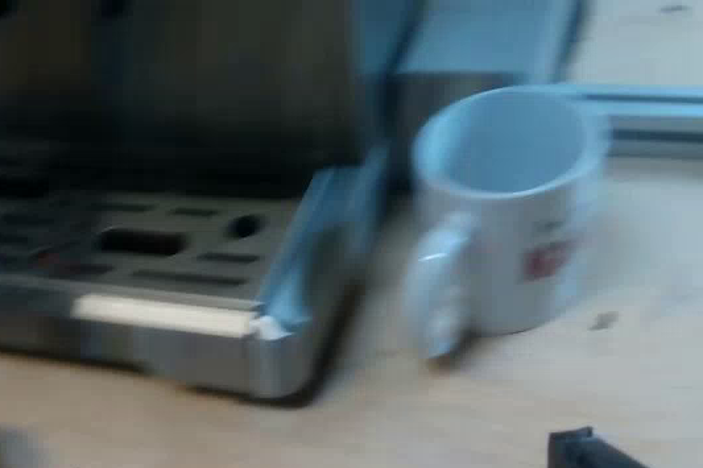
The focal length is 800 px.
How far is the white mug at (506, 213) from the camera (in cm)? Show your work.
Physical size ≈ 12.2 cm
Edges: (501, 332), (513, 87)
Apparent size = sqrt((513 - 501)^2 + (332 - 87)^2) = 245 px
Depth = focal length * physical size / apparent size = 800 * 12.2 / 245 = 39.8 cm
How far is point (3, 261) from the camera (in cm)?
45.2
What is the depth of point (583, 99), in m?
0.494
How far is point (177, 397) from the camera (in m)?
0.437
